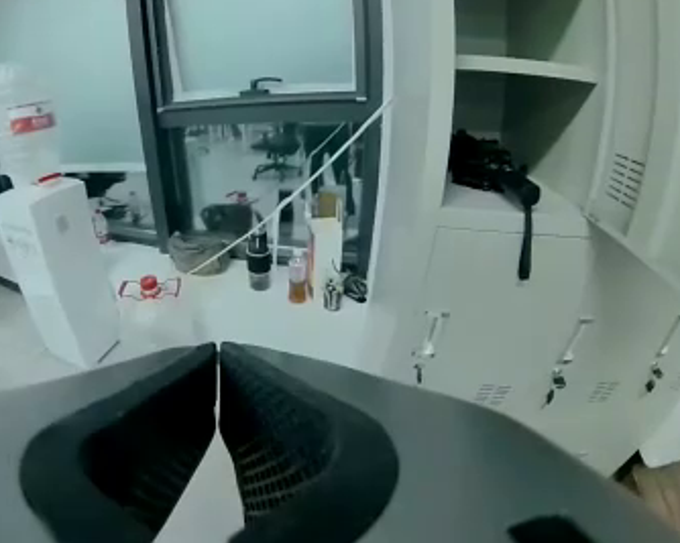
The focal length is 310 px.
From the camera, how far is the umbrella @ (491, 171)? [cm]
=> about 51.4 cm
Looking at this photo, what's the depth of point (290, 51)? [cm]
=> about 94.1 cm
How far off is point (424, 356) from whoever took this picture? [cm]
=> about 60.6 cm
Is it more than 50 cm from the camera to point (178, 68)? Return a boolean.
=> true
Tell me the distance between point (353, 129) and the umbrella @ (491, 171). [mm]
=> about 742 mm
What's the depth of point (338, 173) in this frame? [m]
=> about 1.226 m
